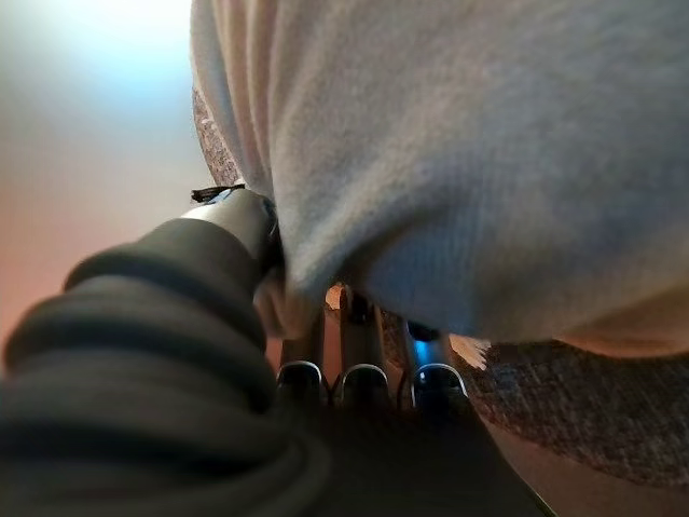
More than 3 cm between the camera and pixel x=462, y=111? yes
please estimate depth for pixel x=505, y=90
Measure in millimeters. Its depth is about 62 mm.
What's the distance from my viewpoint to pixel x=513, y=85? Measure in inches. Roughly 2.4 in.
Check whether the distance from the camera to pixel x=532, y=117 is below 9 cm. yes
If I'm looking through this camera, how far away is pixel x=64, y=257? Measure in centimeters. Around 49.0 cm.
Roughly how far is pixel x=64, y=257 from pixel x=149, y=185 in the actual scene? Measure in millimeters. Around 165 mm, point to point.
